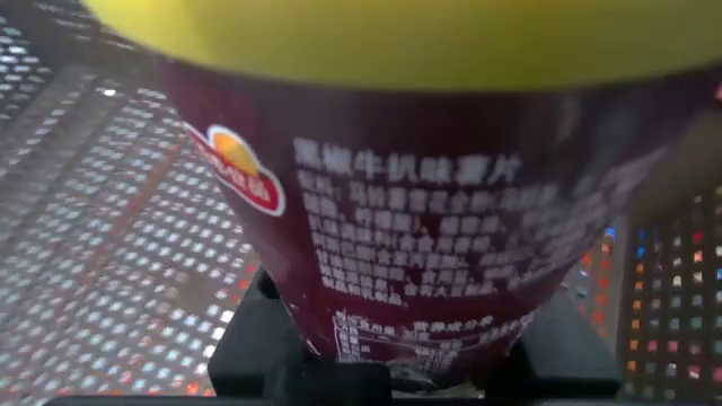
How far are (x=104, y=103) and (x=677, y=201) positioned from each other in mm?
395

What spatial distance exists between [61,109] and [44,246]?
110 mm

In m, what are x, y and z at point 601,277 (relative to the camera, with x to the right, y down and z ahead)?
(0.148, 0.043, 0.223)

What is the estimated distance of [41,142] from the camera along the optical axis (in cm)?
28.2

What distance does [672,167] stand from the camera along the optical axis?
19.4 centimetres

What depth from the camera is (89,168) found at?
27.5 cm

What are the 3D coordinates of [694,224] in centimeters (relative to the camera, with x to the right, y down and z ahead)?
(17.3, 0.9, 18.8)

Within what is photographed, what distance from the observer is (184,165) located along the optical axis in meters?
0.269

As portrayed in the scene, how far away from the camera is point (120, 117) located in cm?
28.7

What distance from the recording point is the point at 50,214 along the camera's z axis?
26.4 centimetres

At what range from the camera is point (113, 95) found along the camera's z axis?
29.3 centimetres

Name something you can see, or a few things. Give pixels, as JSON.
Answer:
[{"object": "can", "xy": [428, 226]}]

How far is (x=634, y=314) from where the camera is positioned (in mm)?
204

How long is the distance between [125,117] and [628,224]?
363 mm
